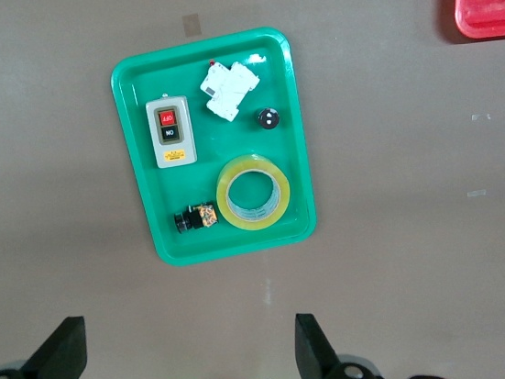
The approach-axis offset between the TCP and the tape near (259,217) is 38.8 cm.
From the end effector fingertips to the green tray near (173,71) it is 44.3 cm.
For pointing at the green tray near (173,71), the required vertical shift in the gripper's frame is up.
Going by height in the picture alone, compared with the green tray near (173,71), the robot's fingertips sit lower.
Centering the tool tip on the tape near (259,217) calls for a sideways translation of 8.0 cm to the right.
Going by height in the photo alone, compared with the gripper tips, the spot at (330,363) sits lower.
